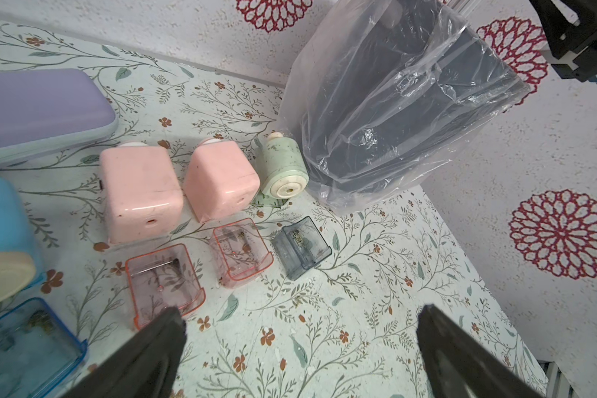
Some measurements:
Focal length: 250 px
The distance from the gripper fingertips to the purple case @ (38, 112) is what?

approx. 29.6 cm

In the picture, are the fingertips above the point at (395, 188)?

no

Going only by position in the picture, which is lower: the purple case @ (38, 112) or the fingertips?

the fingertips

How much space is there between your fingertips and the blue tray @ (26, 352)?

approx. 22.1 cm

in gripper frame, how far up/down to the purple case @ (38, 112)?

3.6 cm up

